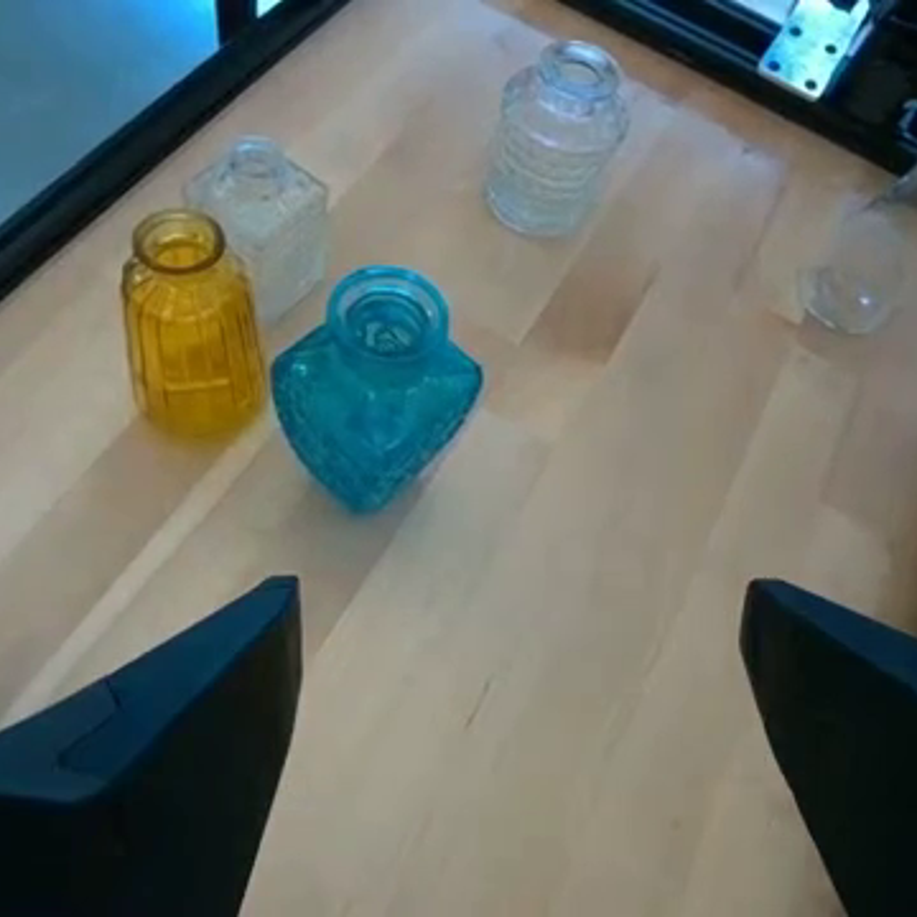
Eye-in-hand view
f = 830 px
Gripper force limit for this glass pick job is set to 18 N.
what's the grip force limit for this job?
18 N
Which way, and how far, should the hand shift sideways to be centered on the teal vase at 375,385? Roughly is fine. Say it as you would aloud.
Four centimetres to the left
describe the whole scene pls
Several small glass bottles or vases, some colored and some clear, stand on a light wood tabletop, with a clear rounded glass object off to the right. Dark gripper fingers reach in from the lower left and lower right. Black frame pieces run along the top corners, with a metal plate with holes at the top right.
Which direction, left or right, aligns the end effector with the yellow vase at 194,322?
Left
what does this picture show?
A gripper's view of a wooden table with a few small colored and clear glass vessels on it.
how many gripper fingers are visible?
Two gripper fingers are visible.
